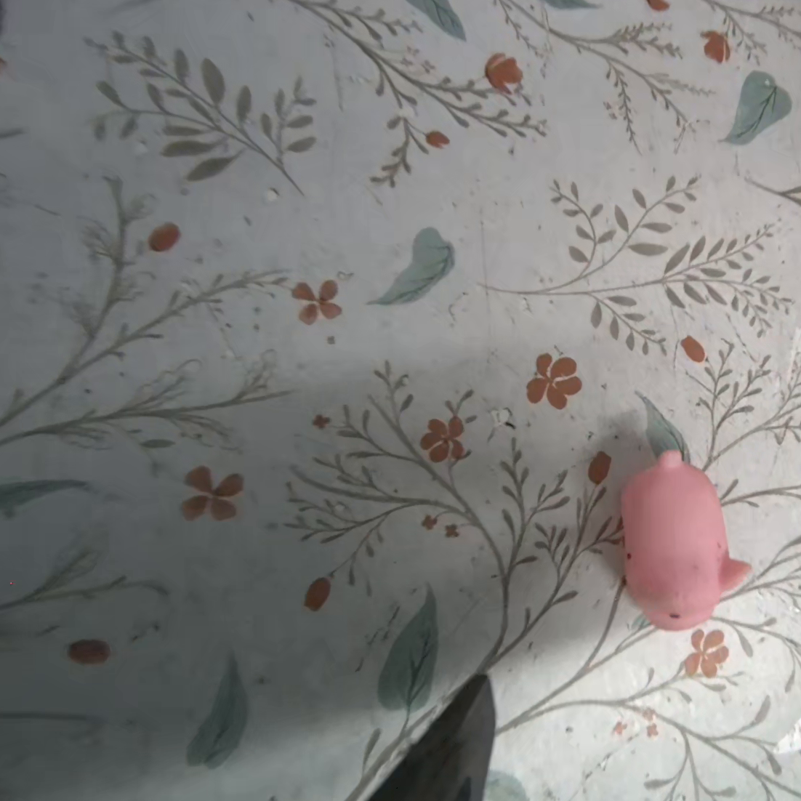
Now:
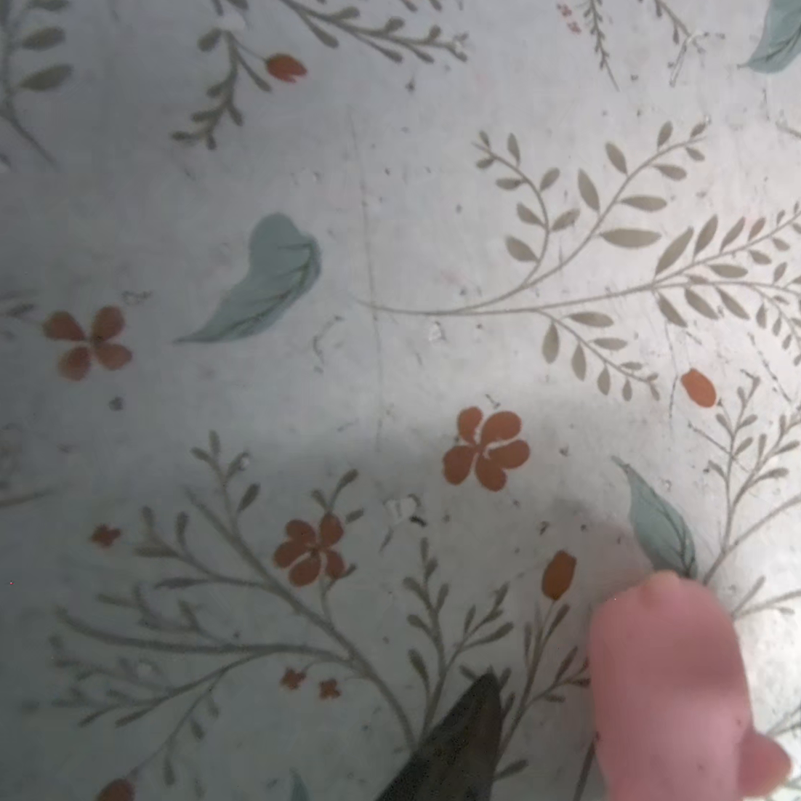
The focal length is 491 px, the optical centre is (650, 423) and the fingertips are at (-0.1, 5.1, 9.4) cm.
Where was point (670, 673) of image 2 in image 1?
[676, 509]
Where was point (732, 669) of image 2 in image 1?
[715, 514]
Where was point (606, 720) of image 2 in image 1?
[636, 541]
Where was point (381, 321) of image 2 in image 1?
[490, 296]
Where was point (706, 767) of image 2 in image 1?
[699, 568]
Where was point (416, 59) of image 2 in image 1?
[515, 135]
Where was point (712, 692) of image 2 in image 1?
[703, 523]
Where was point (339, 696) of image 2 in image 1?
[457, 536]
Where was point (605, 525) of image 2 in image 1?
[630, 436]
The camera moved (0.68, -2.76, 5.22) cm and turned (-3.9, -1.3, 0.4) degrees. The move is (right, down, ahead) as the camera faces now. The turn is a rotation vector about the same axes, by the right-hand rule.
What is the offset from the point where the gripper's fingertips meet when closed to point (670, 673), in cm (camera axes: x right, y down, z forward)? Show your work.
In image 1: (676, 509)
Lens distortion: small
With the camera's turn undone = (676, 509) rotated by (3.9, 1.3, -0.4) degrees = (687, 475)
Disparity in y = 475 - 673 = -198 px
Pixels from centre = 475 - 423 = 52 px
Depth = (focal length · move down - pixels from centre · move ahead) / disparity = (491 · (-2.76) - 52 · 5.22) / (-198) = (-1355.16 - 271.44) / (-198) = -1626.6 / (-198) = 8.2 cm
Right of the camera ≈ 0.3 cm
Down from the camera ≈ 3.9 cm
From the fingertips = (right, down, depth) - fingertips = (0.3, 3.9, 8.2) - (-0.1, 5.1, 9.4) = (0.4, -1.2, -1.2) cm
Between the fingers? maybe
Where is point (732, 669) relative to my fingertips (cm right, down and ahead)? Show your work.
In image 1: (715, 514)
Lens distortion: small
With the camera's turn undone = (715, 514) rotated by (3.9, 1.3, -0.4) degrees = (726, 480)
Disparity in y = 480 - 669 = -189 px
Pixels from centre = 480 - 423 = 57 px
Depth = (focal length · move down - pixels from centre · move ahead) / disparity = (491 · (-2.76) - 57 · 5.22) / (-189) = (-1355.16 - 297.54) / (-189) = -1652.7 / (-189) = 8.7 cm
Right of the camera ≈ 1.5 cm
Down from the camera ≈ 4.1 cm
From the fingertips = (right, down, depth) - fingertips = (1.5, 4.1, 8.7) - (-0.1, 5.1, 9.4) = (1.6, -1.0, -0.7) cm
Between the fingers? maybe
